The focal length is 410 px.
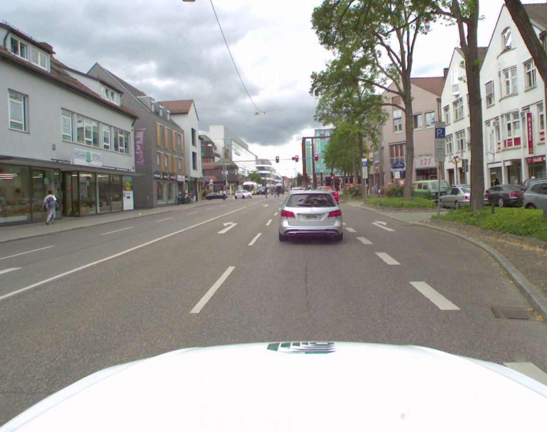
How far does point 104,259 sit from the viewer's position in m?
9.45

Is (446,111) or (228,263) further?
(446,111)

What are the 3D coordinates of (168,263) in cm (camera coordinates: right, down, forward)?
(-212, 94, 859)

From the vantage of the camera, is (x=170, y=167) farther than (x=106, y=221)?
Yes

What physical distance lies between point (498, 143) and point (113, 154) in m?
32.1

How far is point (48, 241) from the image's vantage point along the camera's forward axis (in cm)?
1458

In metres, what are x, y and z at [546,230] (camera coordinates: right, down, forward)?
(6.52, 0.33, 9.51)

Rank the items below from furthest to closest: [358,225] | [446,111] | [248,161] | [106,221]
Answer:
[248,161]
[446,111]
[106,221]
[358,225]

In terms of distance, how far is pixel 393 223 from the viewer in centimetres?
1721

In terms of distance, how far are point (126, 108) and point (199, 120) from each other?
65.6 feet

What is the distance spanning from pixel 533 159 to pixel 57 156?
32470 millimetres

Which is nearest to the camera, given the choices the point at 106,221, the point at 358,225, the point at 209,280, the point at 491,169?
the point at 209,280

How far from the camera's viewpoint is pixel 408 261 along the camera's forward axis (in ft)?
27.1

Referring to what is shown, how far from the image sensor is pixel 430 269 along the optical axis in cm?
740

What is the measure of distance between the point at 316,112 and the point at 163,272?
4257 cm

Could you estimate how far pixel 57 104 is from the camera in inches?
955

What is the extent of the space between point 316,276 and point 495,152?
114 feet

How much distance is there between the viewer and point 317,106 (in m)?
42.4

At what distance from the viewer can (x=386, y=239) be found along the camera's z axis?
11.7 meters

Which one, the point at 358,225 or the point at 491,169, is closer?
the point at 358,225

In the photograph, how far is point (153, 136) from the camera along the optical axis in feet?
131

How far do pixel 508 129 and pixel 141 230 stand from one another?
29.8 m

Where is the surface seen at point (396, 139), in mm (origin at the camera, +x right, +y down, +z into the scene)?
(17407, -10636, 56345)
